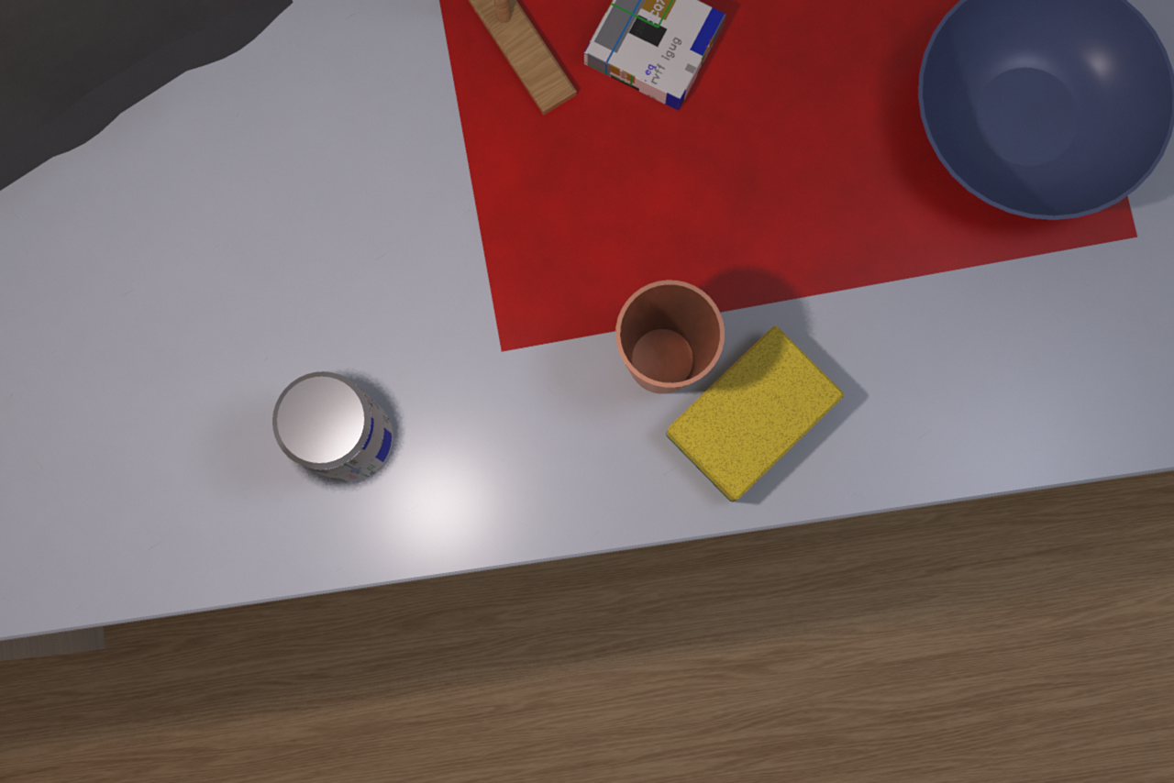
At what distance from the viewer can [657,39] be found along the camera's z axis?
113.7cm

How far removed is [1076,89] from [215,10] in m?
0.656

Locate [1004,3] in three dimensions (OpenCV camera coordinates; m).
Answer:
(0.314, -0.292, 1.132)

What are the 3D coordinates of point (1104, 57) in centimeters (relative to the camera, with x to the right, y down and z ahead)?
(39.2, -25.3, 114.1)

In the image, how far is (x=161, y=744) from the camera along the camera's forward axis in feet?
5.559

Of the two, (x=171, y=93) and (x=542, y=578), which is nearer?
(x=171, y=93)

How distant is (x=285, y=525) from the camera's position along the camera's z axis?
3.660 feet

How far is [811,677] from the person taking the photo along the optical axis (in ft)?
5.584

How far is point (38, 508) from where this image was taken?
1118 millimetres

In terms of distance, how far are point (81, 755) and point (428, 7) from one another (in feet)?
3.234

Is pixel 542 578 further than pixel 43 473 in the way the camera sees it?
Yes

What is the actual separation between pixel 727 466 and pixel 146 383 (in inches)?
17.26

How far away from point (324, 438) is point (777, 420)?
1.066 feet

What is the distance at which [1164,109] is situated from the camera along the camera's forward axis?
3.630 feet

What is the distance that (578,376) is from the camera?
1130 mm

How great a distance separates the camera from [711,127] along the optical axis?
3.789ft

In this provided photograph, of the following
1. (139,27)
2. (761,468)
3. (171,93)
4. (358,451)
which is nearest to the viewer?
(139,27)

